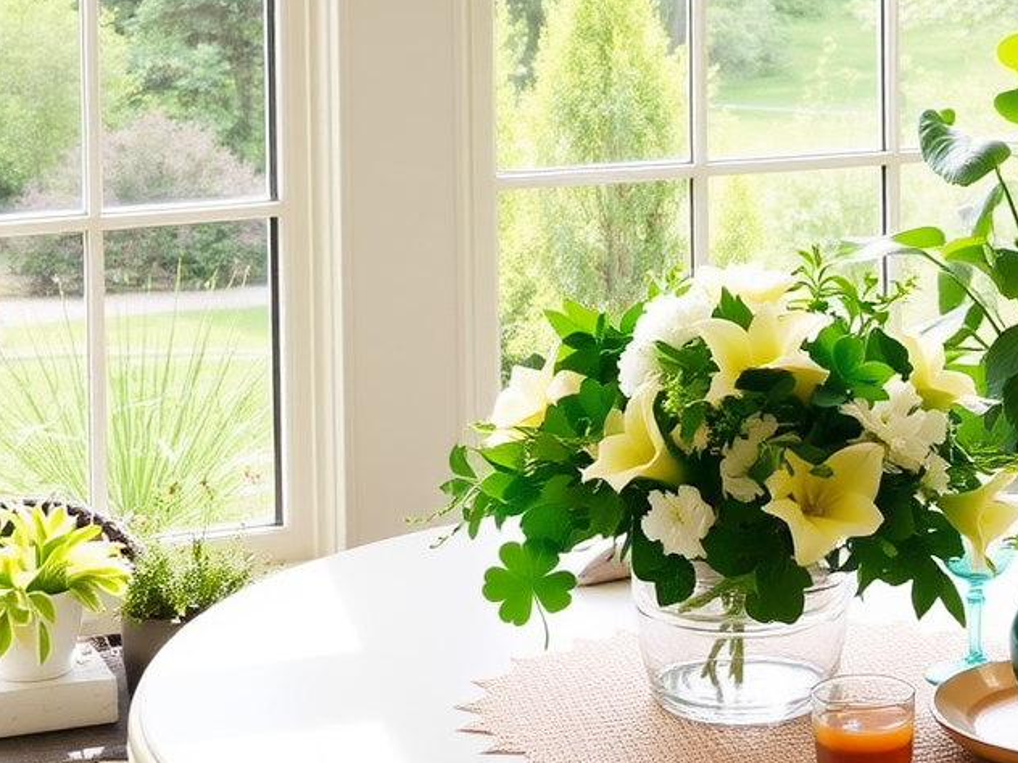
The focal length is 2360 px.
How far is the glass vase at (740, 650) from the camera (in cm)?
214.6
